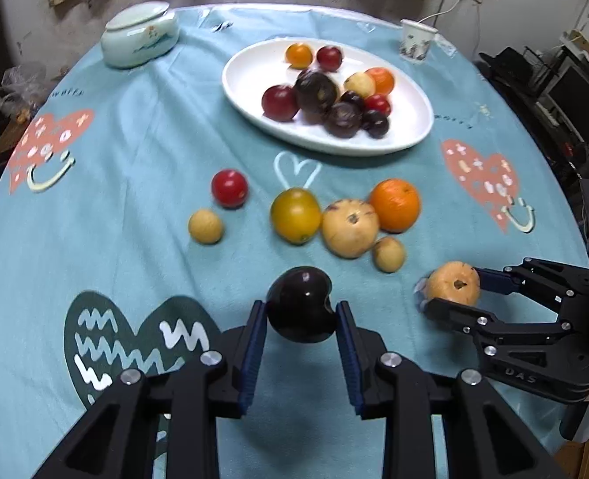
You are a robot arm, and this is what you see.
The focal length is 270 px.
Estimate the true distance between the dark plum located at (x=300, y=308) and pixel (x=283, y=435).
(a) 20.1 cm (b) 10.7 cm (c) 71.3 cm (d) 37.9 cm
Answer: b
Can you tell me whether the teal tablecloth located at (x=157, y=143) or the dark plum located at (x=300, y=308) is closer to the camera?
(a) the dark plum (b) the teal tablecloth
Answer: a
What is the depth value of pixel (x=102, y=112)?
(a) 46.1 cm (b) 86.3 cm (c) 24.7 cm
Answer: c
